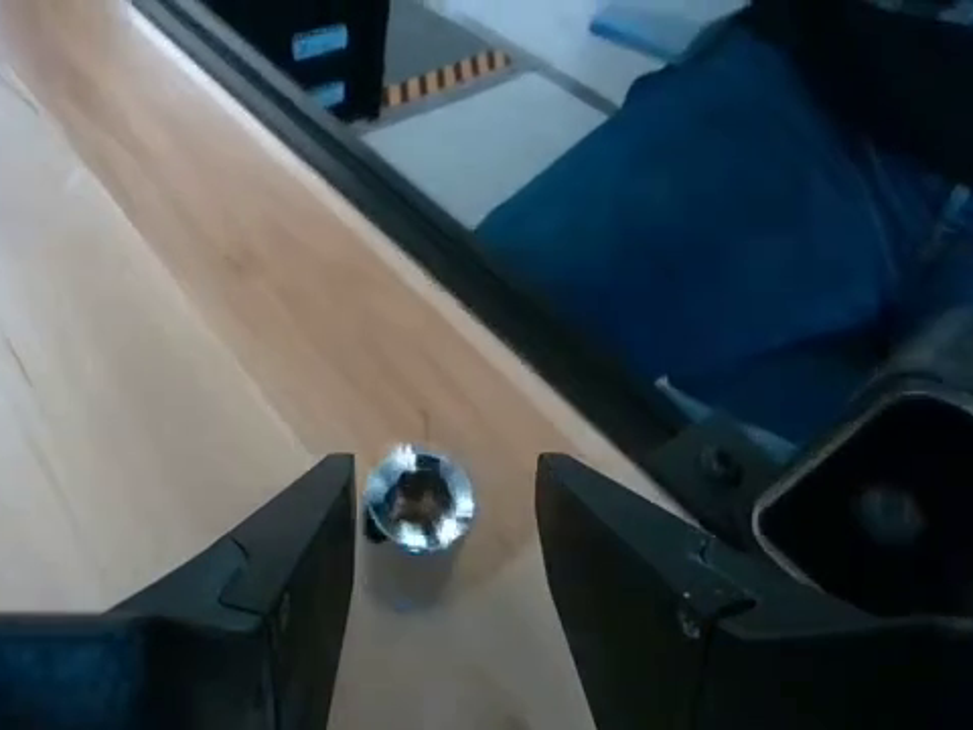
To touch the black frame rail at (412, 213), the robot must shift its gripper 1 centimetre to the left, 3 centimetres up and 9 centimetres forward.
